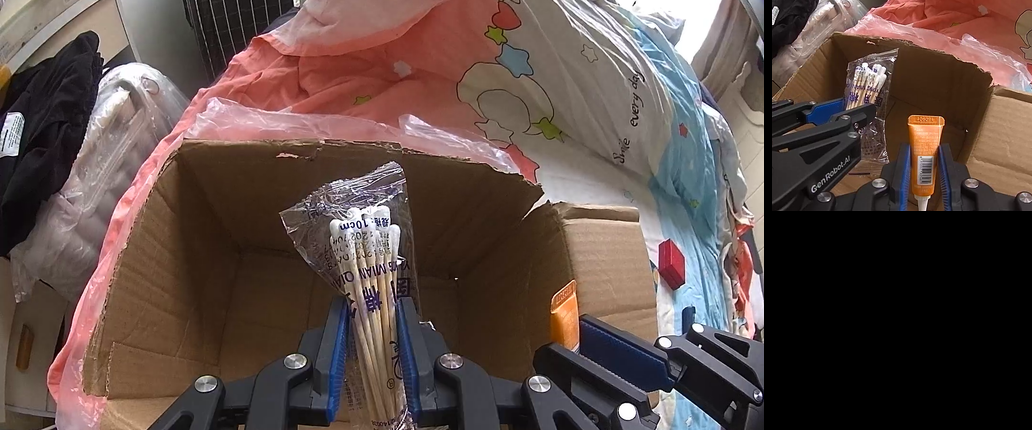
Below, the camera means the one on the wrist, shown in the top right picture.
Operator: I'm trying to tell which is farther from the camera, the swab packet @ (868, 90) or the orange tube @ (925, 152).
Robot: My answer is the swab packet.
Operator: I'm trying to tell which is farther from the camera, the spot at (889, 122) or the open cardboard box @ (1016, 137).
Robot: My answer is the spot at (889, 122).
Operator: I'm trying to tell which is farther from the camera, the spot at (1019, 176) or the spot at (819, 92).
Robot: My answer is the spot at (819, 92).
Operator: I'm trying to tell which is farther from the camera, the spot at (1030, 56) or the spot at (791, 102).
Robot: My answer is the spot at (1030, 56).
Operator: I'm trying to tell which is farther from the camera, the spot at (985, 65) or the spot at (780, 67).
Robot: My answer is the spot at (780, 67).
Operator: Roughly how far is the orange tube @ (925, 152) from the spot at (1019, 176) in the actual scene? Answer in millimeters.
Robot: It comes to 76 millimeters.
